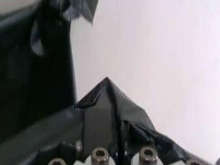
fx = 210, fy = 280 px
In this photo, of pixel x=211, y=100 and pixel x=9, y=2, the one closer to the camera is pixel x=9, y=2.
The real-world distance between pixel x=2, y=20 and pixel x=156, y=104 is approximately 53.6 centimetres.
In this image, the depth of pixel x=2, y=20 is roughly 26.2 centimetres.
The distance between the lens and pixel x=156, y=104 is 70.2 centimetres.
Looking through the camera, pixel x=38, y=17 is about 30.3 centimetres away.
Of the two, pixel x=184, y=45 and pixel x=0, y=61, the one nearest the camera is pixel x=0, y=61.
